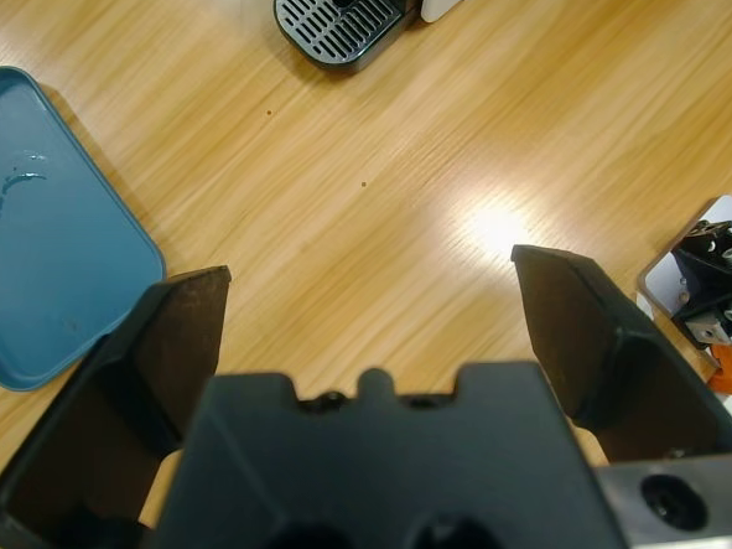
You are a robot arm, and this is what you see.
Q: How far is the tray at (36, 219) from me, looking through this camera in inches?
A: 12.0
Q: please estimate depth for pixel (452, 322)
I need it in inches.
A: 12.0
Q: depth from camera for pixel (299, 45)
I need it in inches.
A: 11.4
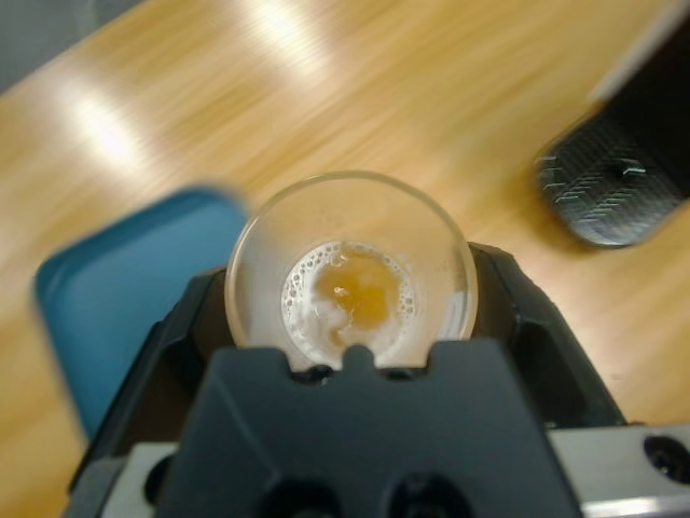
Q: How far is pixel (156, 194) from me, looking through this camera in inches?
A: 9.6
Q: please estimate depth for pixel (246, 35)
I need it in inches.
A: 10.4
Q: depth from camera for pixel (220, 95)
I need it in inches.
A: 10.1
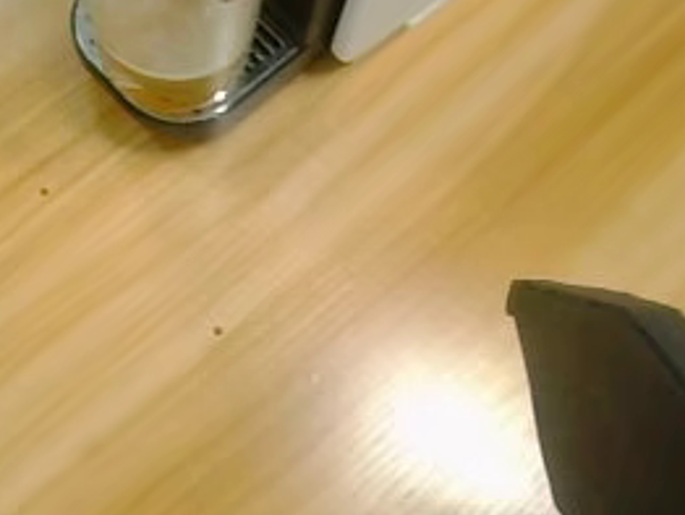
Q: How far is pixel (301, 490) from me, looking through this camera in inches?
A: 12.2
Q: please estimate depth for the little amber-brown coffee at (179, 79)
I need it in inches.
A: 12.3
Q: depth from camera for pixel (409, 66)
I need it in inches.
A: 15.6
